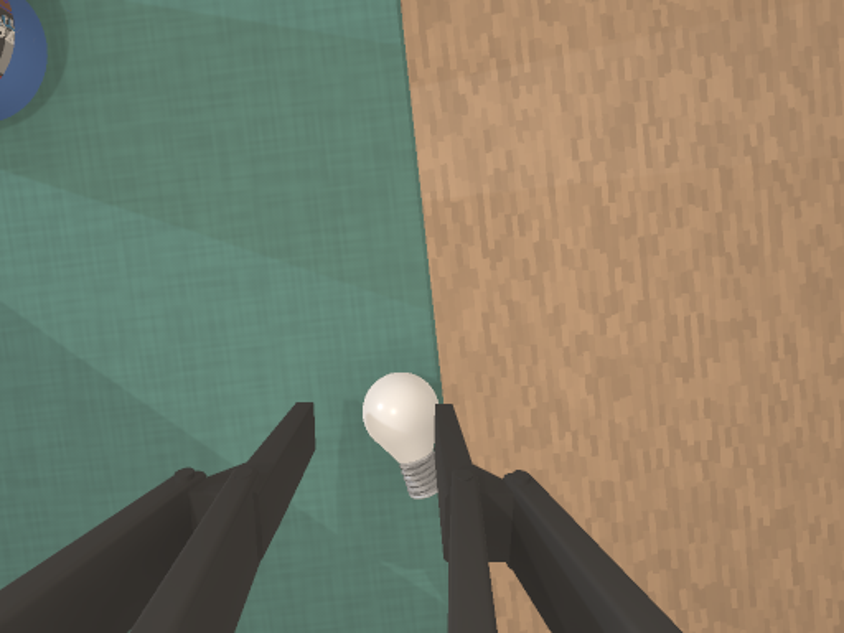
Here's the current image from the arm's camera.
Q1. Gripper-frame vertical error to the spot at pixel x=76, y=528?
A1. down: 6.8 cm

Q2. Give the straight-line distance between the bulb and the tool tip.
A2. around 1.2 cm

Q3. In this image, how far are the gripper's fingertips from the spot at pixel x=84, y=190?
A3. around 17.9 cm

